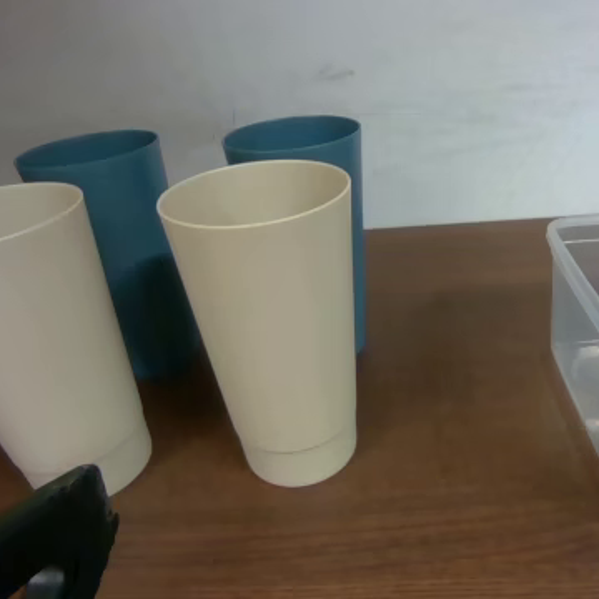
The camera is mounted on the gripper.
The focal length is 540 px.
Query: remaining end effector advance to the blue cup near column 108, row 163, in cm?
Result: ~25.8 cm
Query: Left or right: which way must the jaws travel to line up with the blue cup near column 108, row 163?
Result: left
